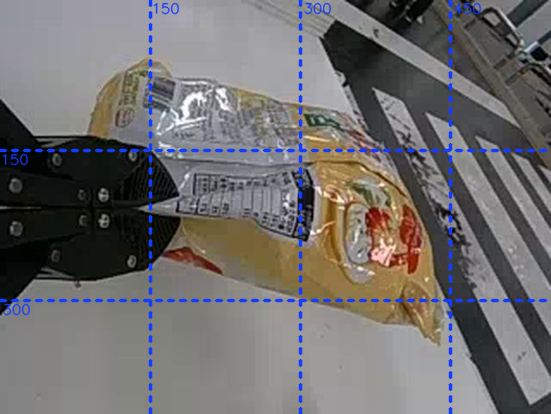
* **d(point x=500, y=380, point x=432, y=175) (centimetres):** 137
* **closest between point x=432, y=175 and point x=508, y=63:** point x=432, y=175
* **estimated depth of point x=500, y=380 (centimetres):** 177
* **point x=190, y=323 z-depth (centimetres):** 28
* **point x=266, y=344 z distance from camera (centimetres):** 31
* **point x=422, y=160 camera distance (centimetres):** 265
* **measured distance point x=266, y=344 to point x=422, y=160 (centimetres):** 262
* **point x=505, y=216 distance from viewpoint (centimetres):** 302
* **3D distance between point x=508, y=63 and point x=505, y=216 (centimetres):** 470
